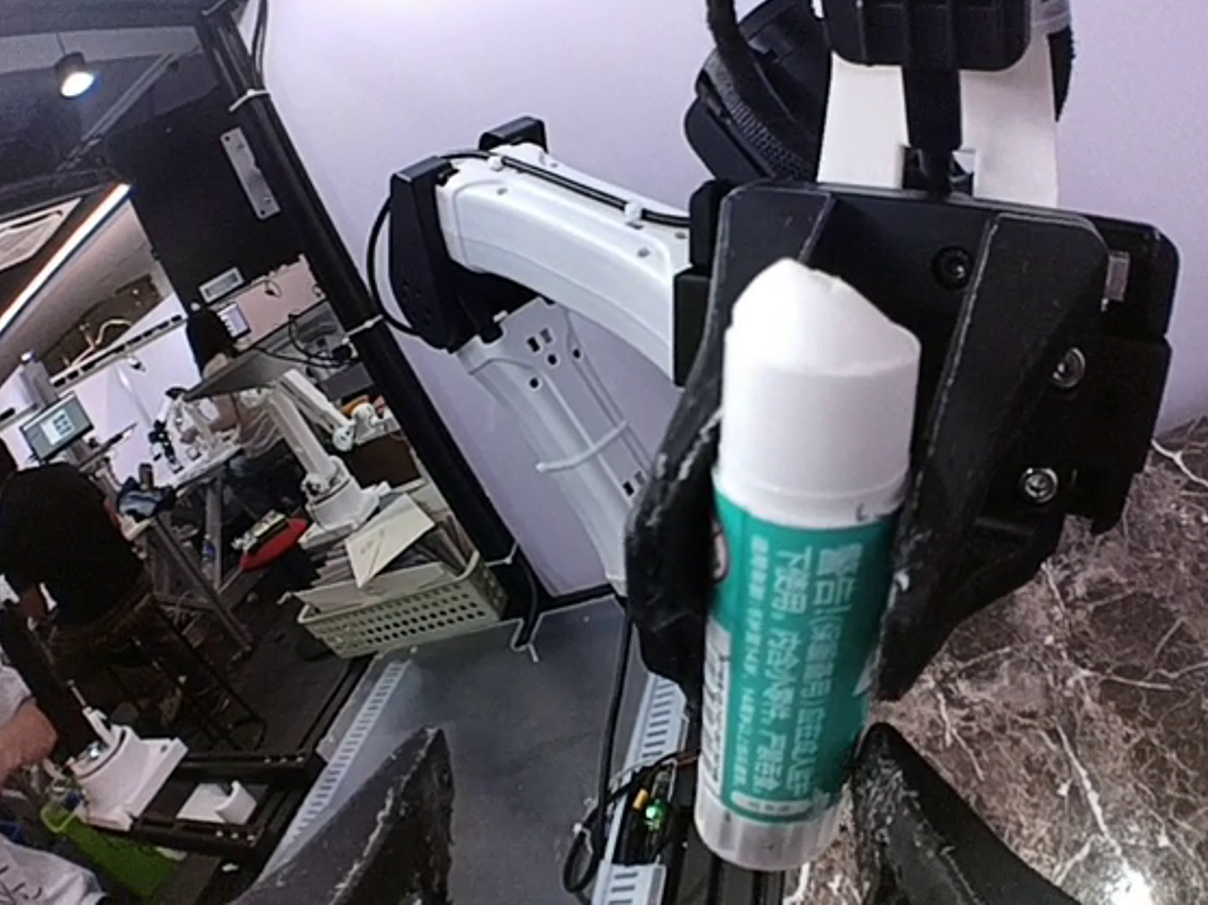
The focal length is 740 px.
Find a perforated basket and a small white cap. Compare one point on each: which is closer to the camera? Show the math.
Perforated basket: pixel (441, 610), depth ≈ 78.7 cm
Small white cap: pixel (823, 372), depth ≈ 7.0 cm
Comparison: 7.0 < 78.7
Answer: small white cap
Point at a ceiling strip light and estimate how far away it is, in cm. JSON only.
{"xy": [66, 252], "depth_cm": 356.6}
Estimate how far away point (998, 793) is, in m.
0.358
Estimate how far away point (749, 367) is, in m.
0.073
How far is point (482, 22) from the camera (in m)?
0.564
